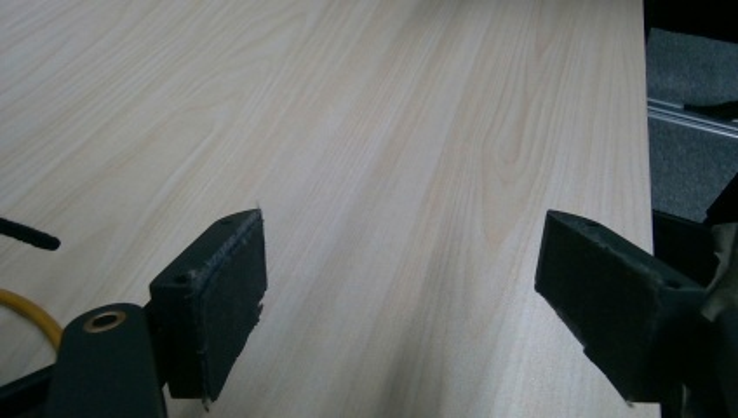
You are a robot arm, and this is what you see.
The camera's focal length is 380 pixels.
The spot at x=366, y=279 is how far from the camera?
The depth is 16.4 centimeters.
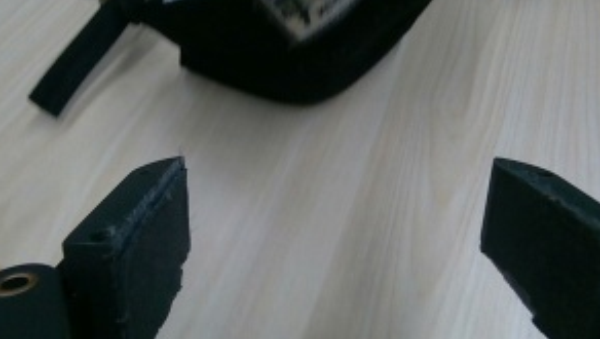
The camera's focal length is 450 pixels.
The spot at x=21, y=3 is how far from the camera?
The depth is 28.8 centimeters.
